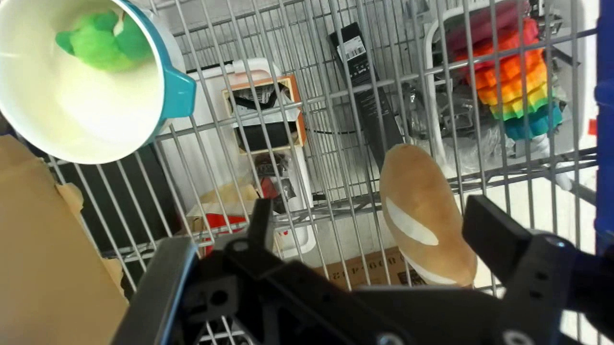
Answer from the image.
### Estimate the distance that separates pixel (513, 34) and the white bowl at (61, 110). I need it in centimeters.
69.2

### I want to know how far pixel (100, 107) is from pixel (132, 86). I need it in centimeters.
3.4

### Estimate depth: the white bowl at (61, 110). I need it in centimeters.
27.9

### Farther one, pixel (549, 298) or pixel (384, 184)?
pixel (384, 184)

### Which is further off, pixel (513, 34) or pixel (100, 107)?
pixel (513, 34)

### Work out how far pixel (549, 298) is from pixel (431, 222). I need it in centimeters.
19.6

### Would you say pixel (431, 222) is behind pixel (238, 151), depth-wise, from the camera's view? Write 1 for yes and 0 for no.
0

